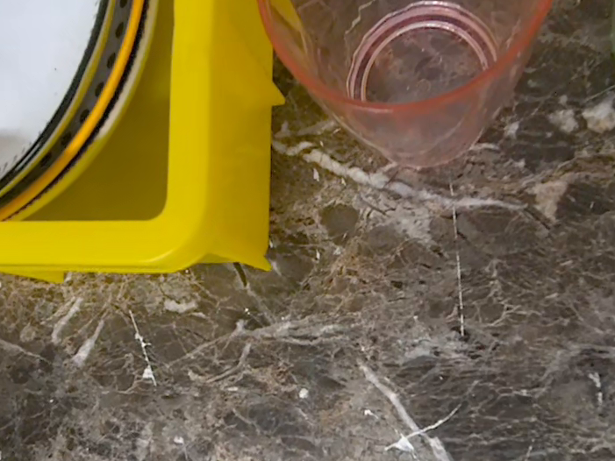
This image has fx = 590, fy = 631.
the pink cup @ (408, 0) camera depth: 10.0 inches
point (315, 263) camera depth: 10.0 inches
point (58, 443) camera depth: 10.7 inches
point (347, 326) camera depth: 9.6 inches
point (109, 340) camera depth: 10.8 inches
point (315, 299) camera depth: 9.9 inches
